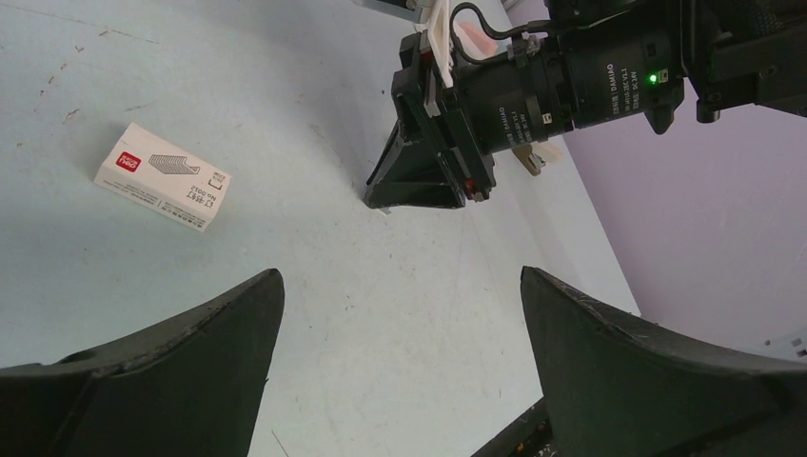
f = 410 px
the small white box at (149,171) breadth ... 3 centimeters.
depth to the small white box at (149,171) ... 20 centimeters.
